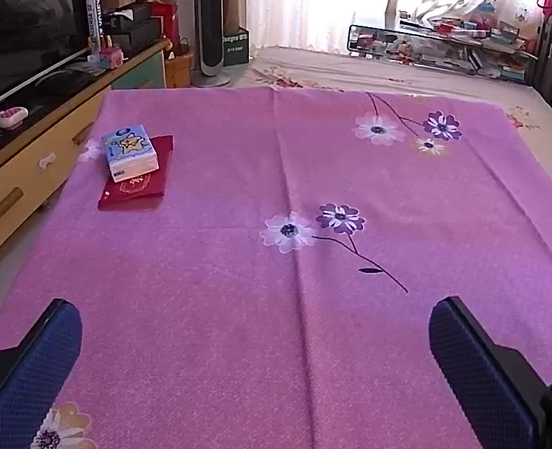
For this image, is the camera closer to the surface at (10,223) or not, when compared with the surface at (254,323)? Answer: Nope.
Tell me how far into the scene the surface at (380,244) sits, measured from the camera. Answer: 39.0cm.
Which would the camera see as farther away: the surface at (68,156) or the surface at (243,435)? Answer: The surface at (68,156).
What's nearer the camera in this picture, the surface at (110,127) or the surface at (226,288)? Answer: The surface at (226,288).
Not the pixel distance, the real one: how far is the surface at (254,323) from the surface at (243,435)? Answer: 9.1cm.
